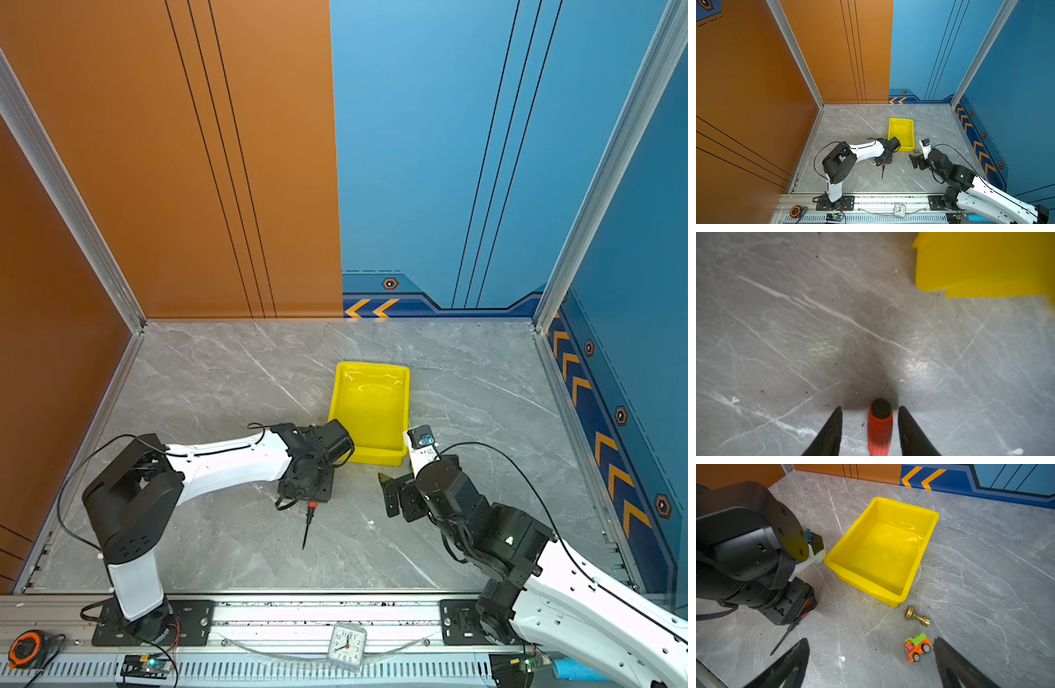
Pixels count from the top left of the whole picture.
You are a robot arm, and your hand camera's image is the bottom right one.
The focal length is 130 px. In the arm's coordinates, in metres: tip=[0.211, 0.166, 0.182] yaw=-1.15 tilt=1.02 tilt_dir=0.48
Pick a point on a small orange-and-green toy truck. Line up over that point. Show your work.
Small orange-and-green toy truck: pixel (917, 647)
Where the gripper would land: (878, 650)
Error right in the image ≈ 0.067 m
Error up in the image ≈ 0.003 m
Image right, in the arm's axes = (cos(yaw), sin(yaw)) = (cos(-1.15), sin(-1.15)) = (0.408, -0.913)
Image up, in the arm's axes = (-sin(yaw), cos(yaw)) = (0.913, 0.408)
Move = error right · image right + error up · image up = 0.067 · (0.408, -0.913) + 0.003 · (0.913, 0.408) = (0.030, -0.060) m
New position = tip + move = (0.211, 0.166) + (0.030, -0.060) = (0.241, 0.106) m
Distance to move = √(0.030² + (-0.060)²) = 0.067 m
Lined up to begin with (within 0.02 m)? 0.067 ≥ 0.02, so no
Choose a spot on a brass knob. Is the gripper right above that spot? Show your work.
Brass knob: pixel (916, 616)
Where the gripper would land: (878, 650)
Error right in the image ≈ 0.076 m
Error up in the image ≈ 0.053 m
Image right, in the arm's axes = (cos(yaw), sin(yaw)) = (cos(-1.15), sin(-1.15)) = (0.408, -0.913)
Image up, in the arm's axes = (-sin(yaw), cos(yaw)) = (0.913, 0.408)
Move = error right · image right + error up · image up = 0.076 · (0.408, -0.913) + 0.053 · (0.913, 0.408) = (0.079, -0.048) m
New position = tip + move = (0.211, 0.166) + (0.079, -0.048) = (0.290, 0.118) m
Distance to move = √(0.079² + (-0.048)²) = 0.092 m
Lined up (within 0.02 m)? 0.092 ≥ 0.02, so no
